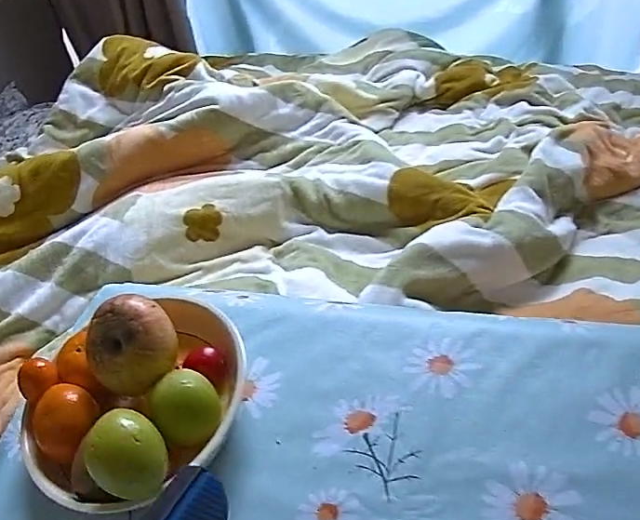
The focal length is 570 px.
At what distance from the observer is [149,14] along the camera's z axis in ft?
4.984

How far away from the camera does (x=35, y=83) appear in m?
1.517

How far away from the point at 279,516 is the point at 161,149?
2.623 ft

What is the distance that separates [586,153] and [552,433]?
0.632 meters

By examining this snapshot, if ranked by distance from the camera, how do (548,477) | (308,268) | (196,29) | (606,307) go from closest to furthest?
(548,477), (606,307), (308,268), (196,29)

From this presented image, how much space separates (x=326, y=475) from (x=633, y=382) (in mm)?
233

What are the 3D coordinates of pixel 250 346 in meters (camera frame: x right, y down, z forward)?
(-0.059, 0.070, 0.472)

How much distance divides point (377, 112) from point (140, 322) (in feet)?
2.789

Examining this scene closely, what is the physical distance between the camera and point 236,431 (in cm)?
41.0

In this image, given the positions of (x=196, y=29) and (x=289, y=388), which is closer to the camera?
(x=289, y=388)

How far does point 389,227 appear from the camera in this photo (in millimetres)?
847

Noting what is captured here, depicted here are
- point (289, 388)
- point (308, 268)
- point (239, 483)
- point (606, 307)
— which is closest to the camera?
point (239, 483)

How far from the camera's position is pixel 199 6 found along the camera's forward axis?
5.268ft

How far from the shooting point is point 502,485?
33.2 centimetres

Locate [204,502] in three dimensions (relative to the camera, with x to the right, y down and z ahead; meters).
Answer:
(-0.026, 0.049, 0.111)

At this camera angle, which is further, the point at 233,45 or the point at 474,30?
the point at 233,45

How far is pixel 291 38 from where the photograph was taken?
1.641 m

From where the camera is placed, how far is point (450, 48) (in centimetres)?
150.8

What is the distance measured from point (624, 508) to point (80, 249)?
2.825 ft

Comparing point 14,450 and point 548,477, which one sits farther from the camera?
point 14,450

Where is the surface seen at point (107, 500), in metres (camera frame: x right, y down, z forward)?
(-0.155, 0.157, 0.351)

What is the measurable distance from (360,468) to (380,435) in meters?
0.028

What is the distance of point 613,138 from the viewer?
0.904 metres
